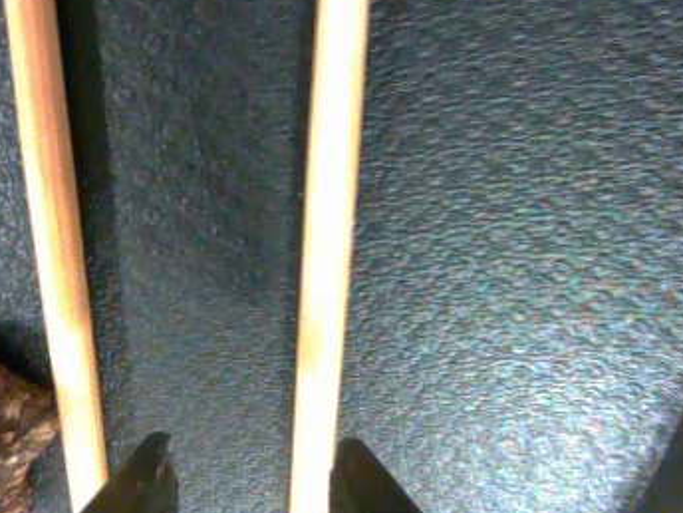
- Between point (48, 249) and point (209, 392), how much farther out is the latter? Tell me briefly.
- Point (209, 392) is farther by 2.1 cm.
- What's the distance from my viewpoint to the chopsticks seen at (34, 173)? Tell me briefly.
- Looks like 9.5 cm.
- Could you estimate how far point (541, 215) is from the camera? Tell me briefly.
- Around 10.8 cm.
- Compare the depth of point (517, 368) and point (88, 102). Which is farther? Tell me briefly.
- My answer is point (517, 368).
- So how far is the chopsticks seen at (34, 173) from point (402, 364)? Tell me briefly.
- 7.1 cm
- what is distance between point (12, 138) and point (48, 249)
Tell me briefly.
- Somewhere around 1.9 cm.
